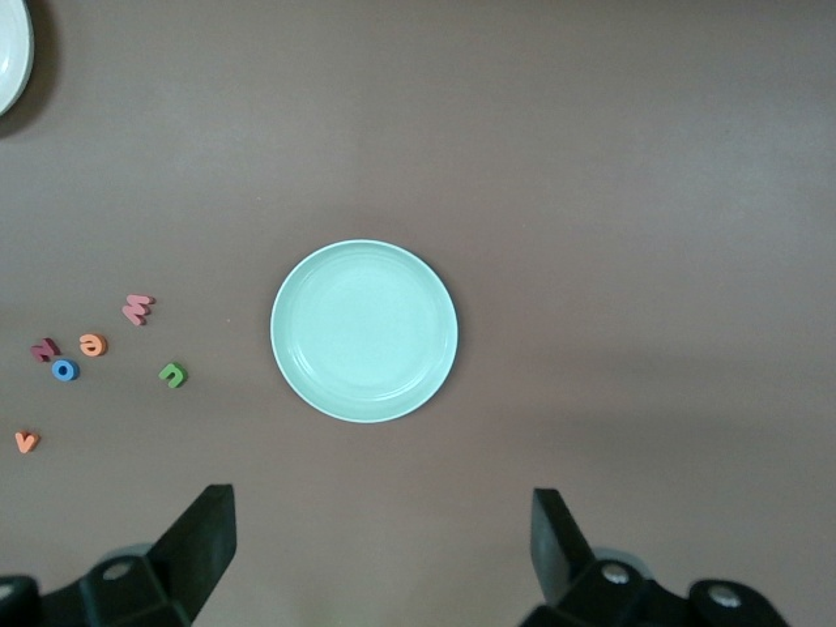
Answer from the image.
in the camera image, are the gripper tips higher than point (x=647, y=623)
yes
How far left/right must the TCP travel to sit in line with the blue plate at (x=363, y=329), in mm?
48 millimeters left
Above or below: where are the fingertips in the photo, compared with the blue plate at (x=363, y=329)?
below
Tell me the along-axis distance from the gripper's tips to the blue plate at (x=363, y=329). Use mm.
about 392 millimeters
